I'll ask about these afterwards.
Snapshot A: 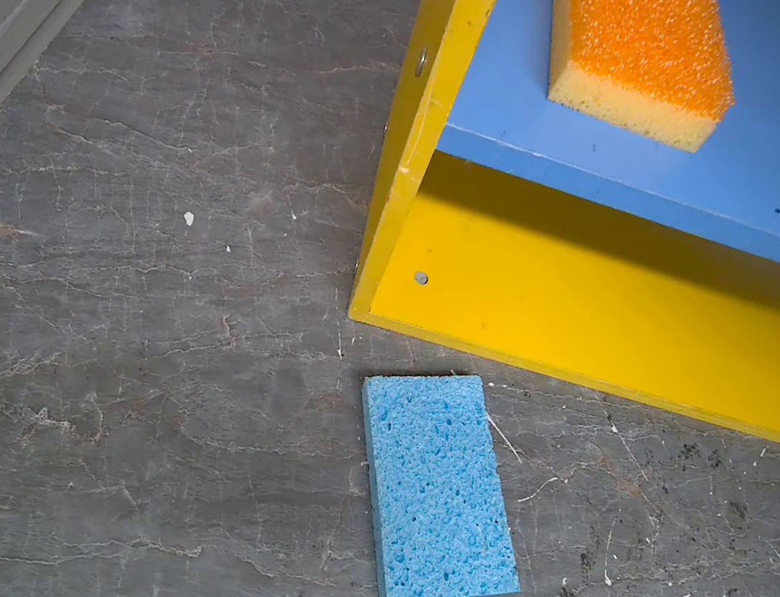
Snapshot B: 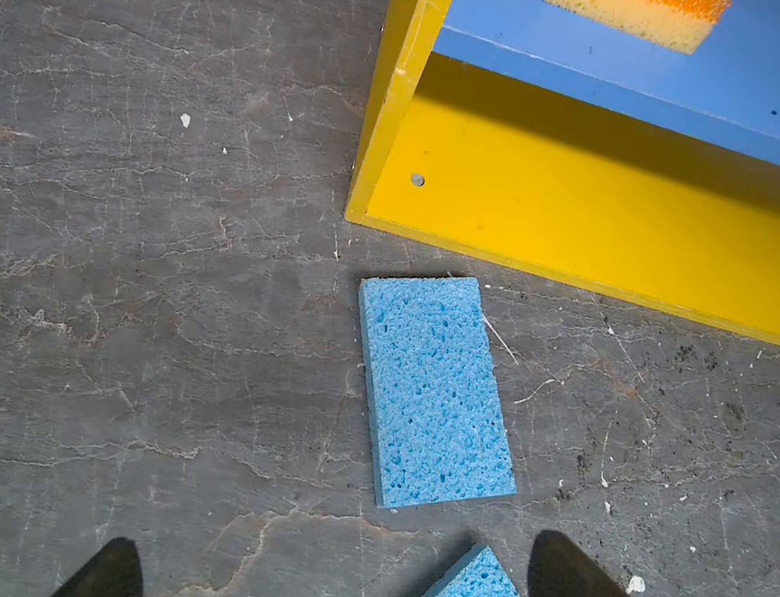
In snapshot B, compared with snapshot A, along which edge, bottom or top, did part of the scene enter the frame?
bottom
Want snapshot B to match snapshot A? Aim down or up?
up
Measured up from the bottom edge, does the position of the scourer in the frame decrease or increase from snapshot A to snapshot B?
increase
